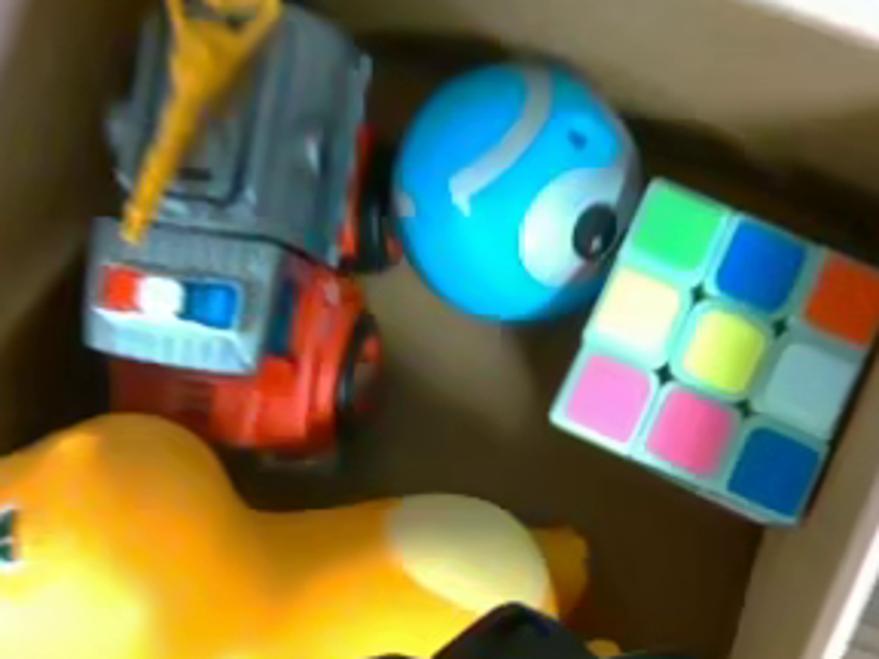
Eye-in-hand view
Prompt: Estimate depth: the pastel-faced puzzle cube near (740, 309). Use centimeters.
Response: Approximately 20.5 centimeters

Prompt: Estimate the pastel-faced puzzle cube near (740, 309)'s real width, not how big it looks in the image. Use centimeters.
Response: Approximately 5.5 centimeters

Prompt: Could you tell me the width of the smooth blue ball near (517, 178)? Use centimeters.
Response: Approximately 5.0 centimeters

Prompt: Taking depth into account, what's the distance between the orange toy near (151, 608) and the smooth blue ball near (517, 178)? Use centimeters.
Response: Approximately 11.1 centimeters

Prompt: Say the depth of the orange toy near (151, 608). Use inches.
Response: Approximately 7.2 inches

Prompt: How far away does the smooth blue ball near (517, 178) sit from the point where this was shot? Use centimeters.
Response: Approximately 20.3 centimeters

